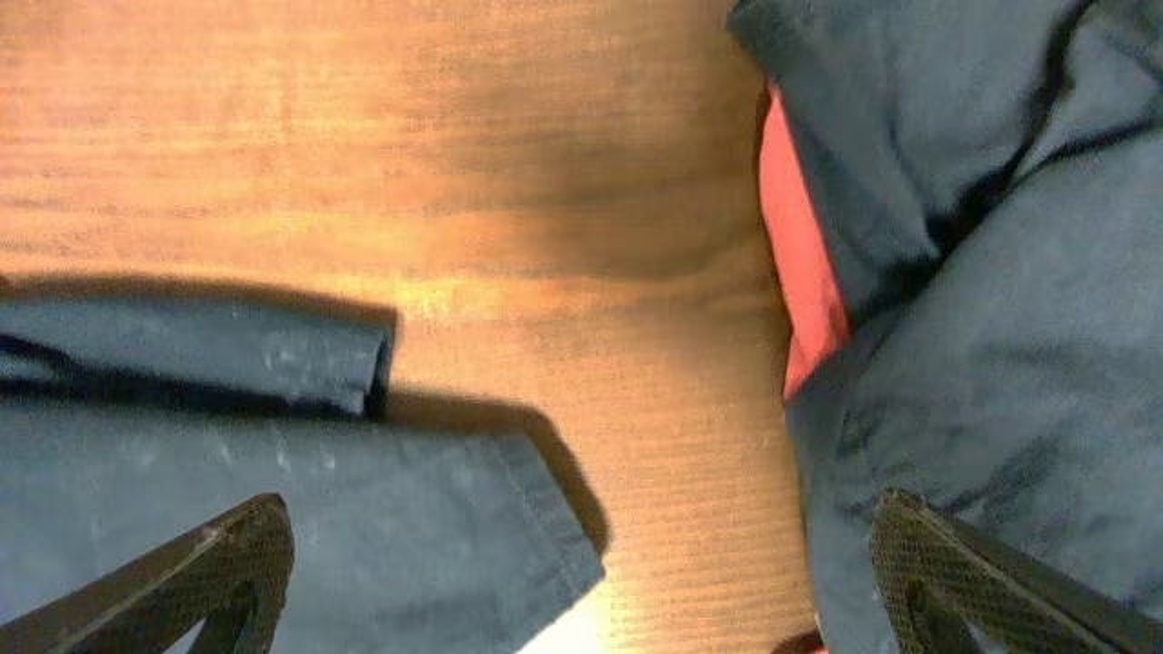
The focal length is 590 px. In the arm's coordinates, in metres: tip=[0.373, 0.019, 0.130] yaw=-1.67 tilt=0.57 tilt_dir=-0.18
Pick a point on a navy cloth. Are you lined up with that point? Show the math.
Navy cloth: at (188, 406)
Going straight down, the gripper lands at: (558, 461)
Gap right in the image ≈ -0.142 m
Gap up in the image ≈ 0.021 m
Image right, in the arm's axes = (cos(yaw), sin(yaw)) = (cos(-1.67), sin(-1.67)) = (-0.099, -0.995)
Image up, in the arm's axes = (-sin(yaw), cos(yaw)) = (0.995, -0.099)
Move = gap right × image right + gap up × image up = -0.142 × (-0.099, -0.995) + 0.021 × (0.995, -0.099) = (0.035, 0.139) m
New position = tip + move = (0.373, 0.019) + (0.035, 0.139) = (0.408, 0.158) m
Distance to move = √(0.035² + 0.139²) = 0.143 m
Lined up (within 0.02 m)? 0.143 ≥ 0.02, so no
